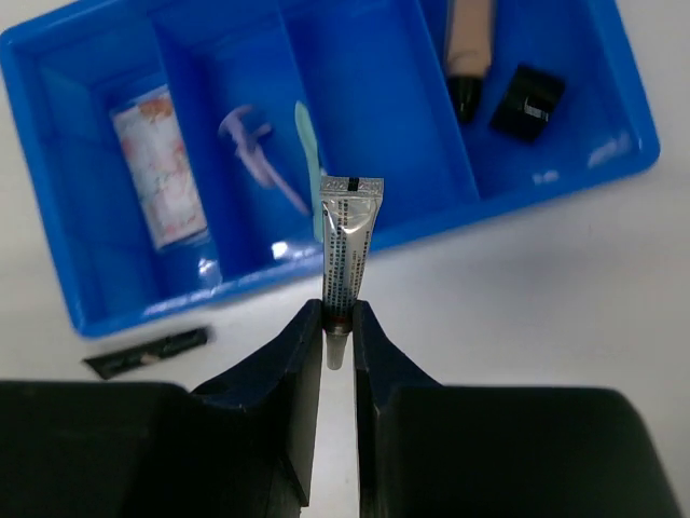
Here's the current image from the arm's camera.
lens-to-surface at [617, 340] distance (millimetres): 298
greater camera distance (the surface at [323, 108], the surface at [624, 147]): surface at [323, 108]
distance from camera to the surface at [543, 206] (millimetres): 303
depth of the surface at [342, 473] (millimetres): 319
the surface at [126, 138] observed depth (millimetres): 318
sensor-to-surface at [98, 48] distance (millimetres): 281
